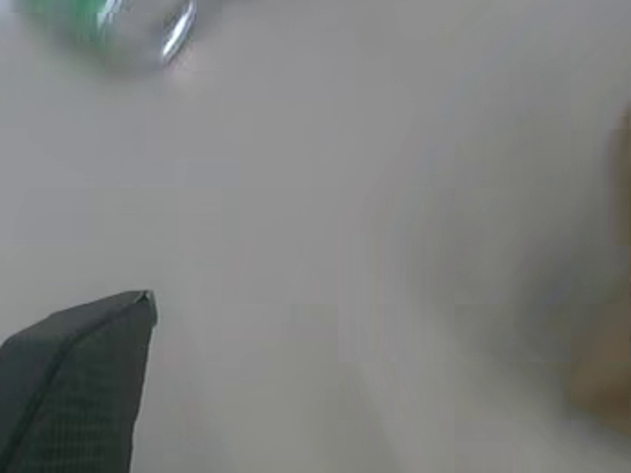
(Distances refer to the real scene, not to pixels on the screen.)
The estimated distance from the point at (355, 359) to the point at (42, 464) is 172 millimetres.
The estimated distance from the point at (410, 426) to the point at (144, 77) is 271 millimetres.
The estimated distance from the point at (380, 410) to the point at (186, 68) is 247 millimetres.
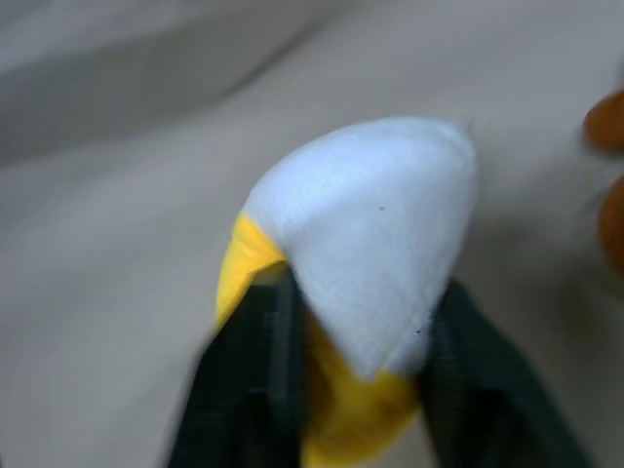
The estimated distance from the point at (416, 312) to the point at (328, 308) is 16 millimetres.
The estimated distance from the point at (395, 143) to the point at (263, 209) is 35 millimetres.
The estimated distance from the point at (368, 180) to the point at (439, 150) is 25 millimetres.
